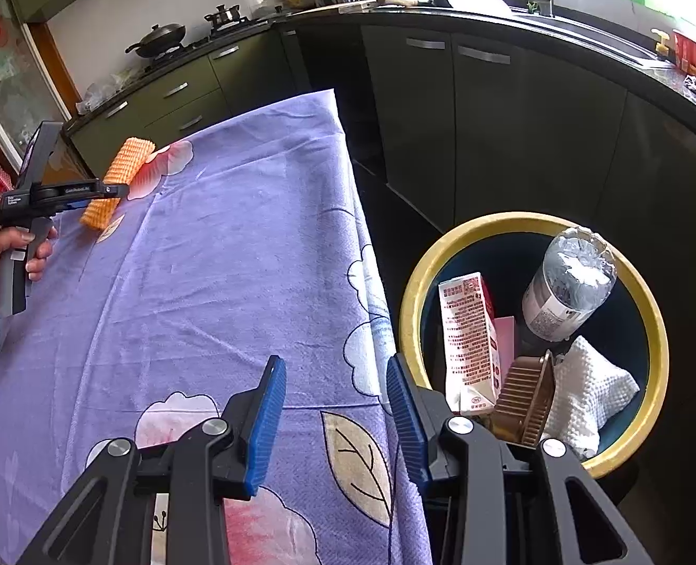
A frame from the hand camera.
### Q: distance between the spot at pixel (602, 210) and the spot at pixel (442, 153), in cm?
Around 49.5 cm.

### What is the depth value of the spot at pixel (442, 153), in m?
I'd say 0.831 m.

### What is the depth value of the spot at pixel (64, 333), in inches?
That's 8.8 in.

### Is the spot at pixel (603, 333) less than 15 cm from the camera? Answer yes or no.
no

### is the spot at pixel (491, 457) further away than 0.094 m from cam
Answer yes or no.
no

